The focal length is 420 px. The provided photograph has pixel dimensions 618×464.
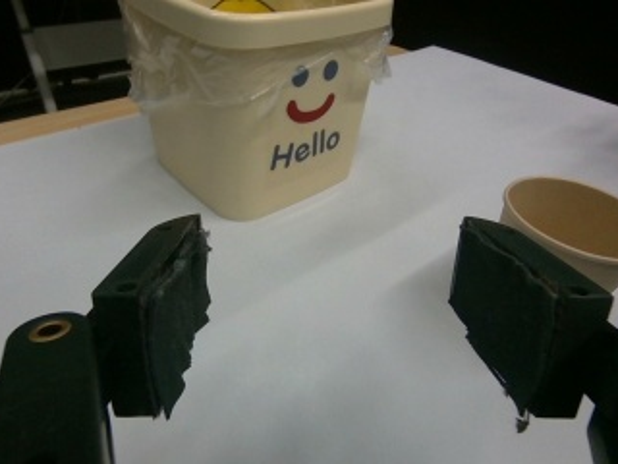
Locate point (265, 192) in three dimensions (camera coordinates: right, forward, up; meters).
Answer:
(-0.033, 0.314, 0.030)

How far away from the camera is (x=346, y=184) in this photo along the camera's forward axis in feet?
1.234

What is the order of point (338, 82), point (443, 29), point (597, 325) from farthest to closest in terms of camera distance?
point (443, 29) → point (338, 82) → point (597, 325)

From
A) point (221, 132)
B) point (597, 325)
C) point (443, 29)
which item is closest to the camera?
point (597, 325)

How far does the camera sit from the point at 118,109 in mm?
519

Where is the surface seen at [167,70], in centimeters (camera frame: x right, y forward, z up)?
(-9.8, 28.4, 11.1)

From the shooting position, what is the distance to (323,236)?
0.318 m

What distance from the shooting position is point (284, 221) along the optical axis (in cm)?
32.8

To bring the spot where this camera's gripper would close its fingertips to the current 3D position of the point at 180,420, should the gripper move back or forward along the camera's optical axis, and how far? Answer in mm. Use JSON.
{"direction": "forward", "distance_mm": 88}

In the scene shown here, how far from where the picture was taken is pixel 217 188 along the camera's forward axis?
1.017 ft

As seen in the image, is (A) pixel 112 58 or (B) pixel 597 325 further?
(A) pixel 112 58

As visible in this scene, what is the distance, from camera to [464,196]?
14.86 inches

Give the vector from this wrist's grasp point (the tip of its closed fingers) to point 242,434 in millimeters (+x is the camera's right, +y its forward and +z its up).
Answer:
(-37, 86, -89)

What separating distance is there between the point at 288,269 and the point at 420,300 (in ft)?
0.292

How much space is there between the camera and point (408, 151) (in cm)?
43.2

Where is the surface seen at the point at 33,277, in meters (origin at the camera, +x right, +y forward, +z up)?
(-0.178, 0.262, -0.029)

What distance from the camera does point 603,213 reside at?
24.3 cm

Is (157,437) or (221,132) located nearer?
(157,437)

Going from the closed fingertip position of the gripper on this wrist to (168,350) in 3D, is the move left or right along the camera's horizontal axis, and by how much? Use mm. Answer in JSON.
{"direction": "left", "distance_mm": 31}

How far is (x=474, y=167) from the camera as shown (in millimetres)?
420

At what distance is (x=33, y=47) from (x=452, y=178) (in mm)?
1605

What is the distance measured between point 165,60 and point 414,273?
22.5cm

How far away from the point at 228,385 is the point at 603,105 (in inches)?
24.78

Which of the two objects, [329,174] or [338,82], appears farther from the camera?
[329,174]

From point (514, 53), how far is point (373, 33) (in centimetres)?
88.0

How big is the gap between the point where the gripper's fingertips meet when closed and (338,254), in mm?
192

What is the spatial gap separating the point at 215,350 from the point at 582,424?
19.6 centimetres
